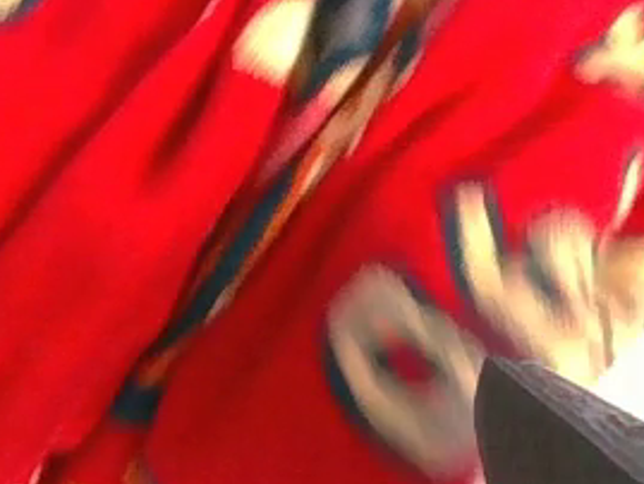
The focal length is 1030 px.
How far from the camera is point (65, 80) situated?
19.0 cm

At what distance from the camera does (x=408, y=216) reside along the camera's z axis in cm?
18.1

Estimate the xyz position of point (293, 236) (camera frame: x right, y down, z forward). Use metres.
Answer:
(-0.006, -0.001, 0.189)

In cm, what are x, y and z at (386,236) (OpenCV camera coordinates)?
(1.1, -0.1, 18.1)

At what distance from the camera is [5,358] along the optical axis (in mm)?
174

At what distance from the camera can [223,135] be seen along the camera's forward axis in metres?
0.182

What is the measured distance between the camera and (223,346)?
7.43 inches

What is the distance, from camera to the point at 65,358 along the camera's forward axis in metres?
0.177

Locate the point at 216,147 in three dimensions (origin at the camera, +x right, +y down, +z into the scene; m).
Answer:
(-0.019, -0.017, 0.182)

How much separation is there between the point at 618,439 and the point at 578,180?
8.2cm

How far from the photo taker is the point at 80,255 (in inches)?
6.89

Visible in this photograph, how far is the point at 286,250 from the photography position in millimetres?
189

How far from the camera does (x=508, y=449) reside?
0.456 feet
